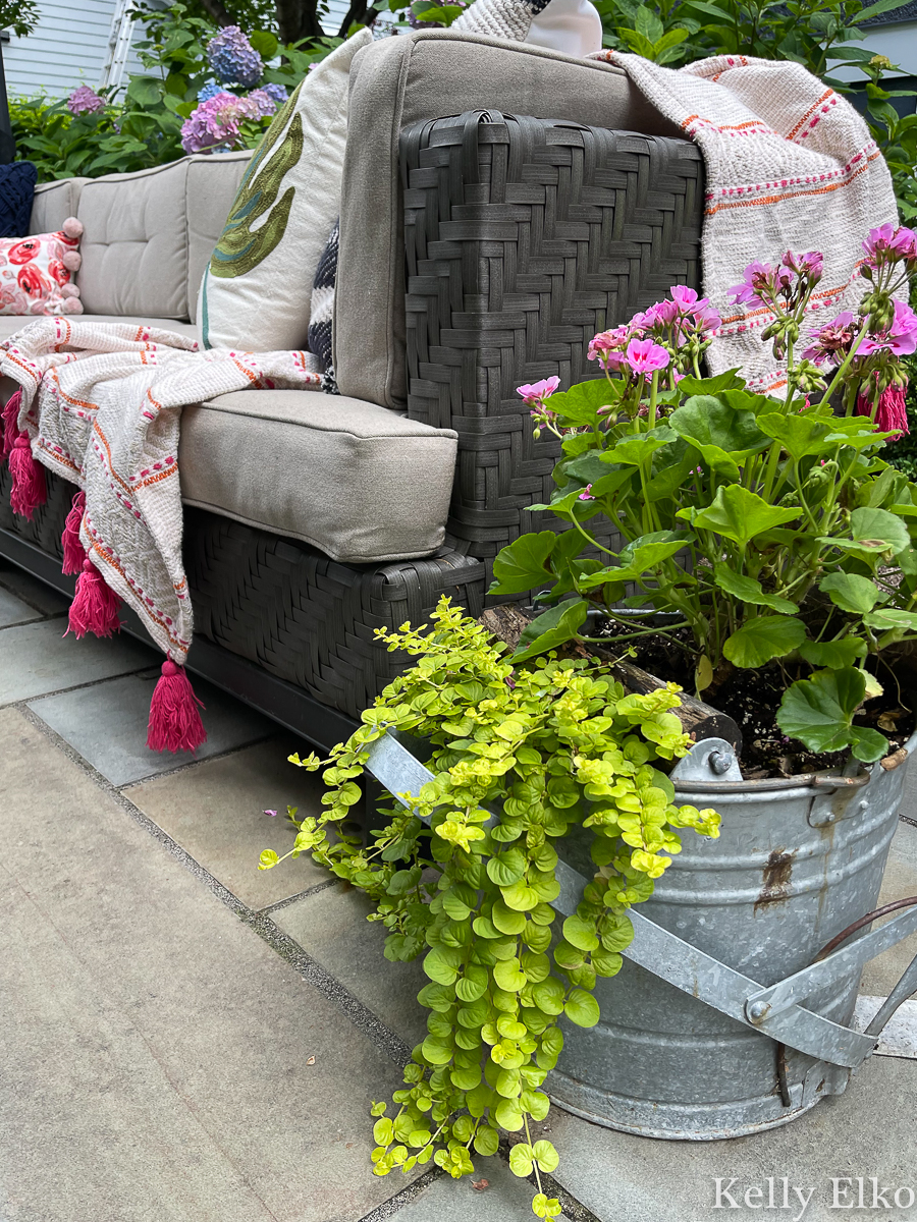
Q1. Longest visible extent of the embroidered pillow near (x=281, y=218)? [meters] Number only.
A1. 0.50

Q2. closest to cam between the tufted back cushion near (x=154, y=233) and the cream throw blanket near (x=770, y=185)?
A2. cream throw blanket

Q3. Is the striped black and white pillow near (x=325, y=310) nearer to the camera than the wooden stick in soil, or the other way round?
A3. wooden stick in soil

